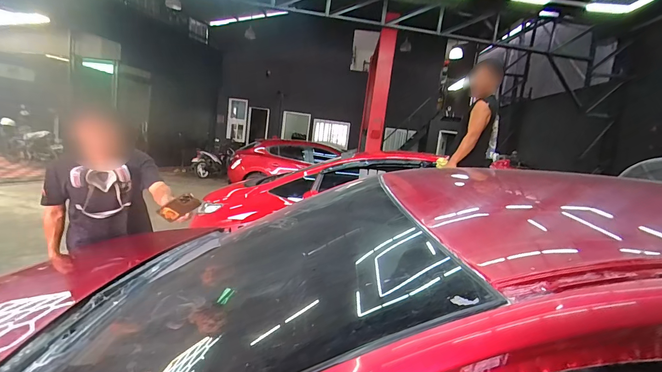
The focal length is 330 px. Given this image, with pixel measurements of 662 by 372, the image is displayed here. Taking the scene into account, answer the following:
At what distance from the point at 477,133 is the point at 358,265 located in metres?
2.44

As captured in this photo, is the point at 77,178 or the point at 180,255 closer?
the point at 180,255

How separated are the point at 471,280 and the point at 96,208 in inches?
68.98

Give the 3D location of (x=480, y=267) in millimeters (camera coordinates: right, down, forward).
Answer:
(201, 109, 439)

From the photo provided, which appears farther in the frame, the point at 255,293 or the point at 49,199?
the point at 49,199

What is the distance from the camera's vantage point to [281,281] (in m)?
0.58

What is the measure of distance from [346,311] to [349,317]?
14 mm

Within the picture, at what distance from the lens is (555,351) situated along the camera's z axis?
0.36 m

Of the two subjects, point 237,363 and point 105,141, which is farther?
point 105,141

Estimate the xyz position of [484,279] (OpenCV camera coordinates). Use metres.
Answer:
(0.198, 0.120, 0.421)

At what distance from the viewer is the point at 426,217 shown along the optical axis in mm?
2807

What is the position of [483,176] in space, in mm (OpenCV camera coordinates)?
(1017, -63, 2184)

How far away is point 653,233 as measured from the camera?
0.91 metres

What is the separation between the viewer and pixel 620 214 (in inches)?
39.54

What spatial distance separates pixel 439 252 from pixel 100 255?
5.966 ft

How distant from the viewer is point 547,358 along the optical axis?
36.5 centimetres

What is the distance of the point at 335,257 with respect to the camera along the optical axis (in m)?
0.59

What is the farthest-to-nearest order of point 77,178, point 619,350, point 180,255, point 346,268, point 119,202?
point 119,202 → point 77,178 → point 180,255 → point 346,268 → point 619,350

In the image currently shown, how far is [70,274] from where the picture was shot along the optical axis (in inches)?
64.06

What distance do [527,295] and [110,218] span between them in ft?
6.03

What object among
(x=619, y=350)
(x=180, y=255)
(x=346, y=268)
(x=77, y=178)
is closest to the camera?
(x=619, y=350)

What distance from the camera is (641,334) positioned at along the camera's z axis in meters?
0.37
